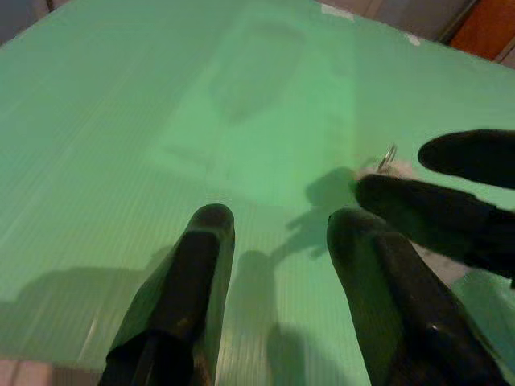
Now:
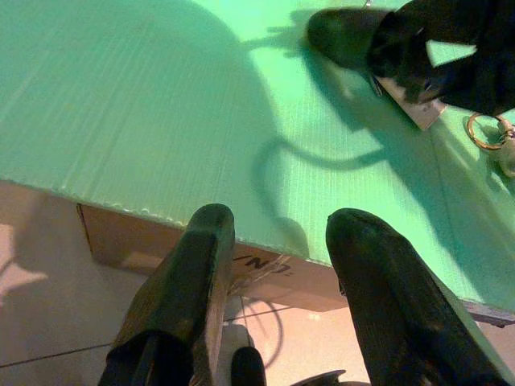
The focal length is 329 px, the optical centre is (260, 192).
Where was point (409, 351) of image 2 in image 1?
on the gripper
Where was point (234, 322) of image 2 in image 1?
out of view
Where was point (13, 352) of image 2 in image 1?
out of view
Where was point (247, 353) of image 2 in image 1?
out of view
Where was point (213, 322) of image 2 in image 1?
on the gripper
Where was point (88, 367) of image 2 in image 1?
out of view
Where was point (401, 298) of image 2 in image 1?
on the gripper
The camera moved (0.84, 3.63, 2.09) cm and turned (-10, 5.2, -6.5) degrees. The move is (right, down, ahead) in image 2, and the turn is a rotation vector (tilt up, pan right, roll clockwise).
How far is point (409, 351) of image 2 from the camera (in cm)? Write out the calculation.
In image 1: it moves with the camera, so can't triangulate
Depth ≈ 6.0 cm
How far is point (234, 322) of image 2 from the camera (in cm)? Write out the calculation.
In image 1: out of view, so can't triangulate
Depth ≈ 65.0 cm
